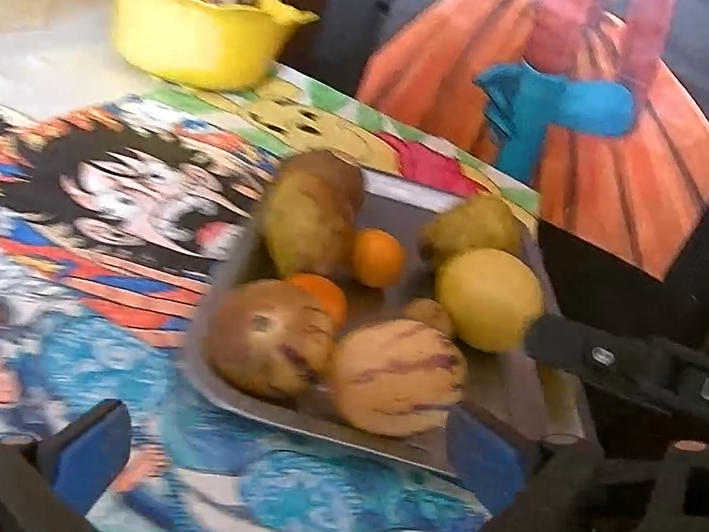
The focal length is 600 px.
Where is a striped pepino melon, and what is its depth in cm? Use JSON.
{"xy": [397, 378], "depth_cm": 21.7}
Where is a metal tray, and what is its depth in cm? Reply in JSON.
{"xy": [364, 442], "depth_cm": 22.0}
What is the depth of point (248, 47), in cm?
53.2
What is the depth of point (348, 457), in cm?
22.6
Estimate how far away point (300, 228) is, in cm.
31.3
